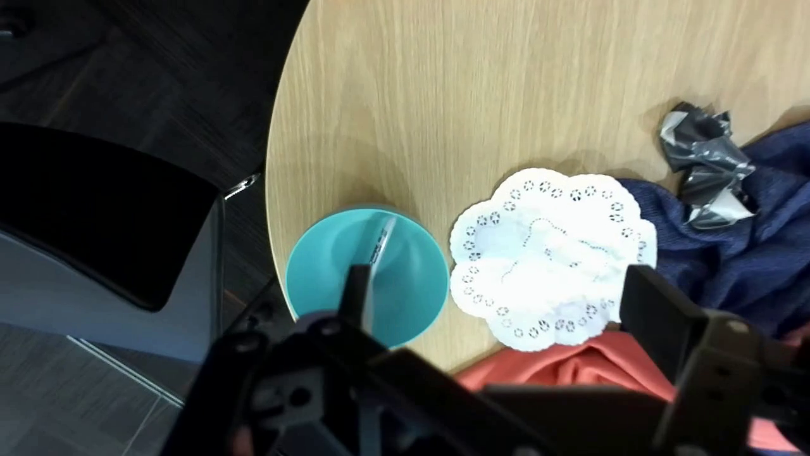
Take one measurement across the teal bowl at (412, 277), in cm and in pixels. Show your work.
Physical size: about 17.0 cm
Edge pixels: (293, 249), (446, 295)
Apparent size = sqrt((446 - 293)^2 + (295 - 249)^2) = 160 px
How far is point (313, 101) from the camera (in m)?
0.472
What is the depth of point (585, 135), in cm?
50.1
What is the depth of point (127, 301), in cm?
48.1
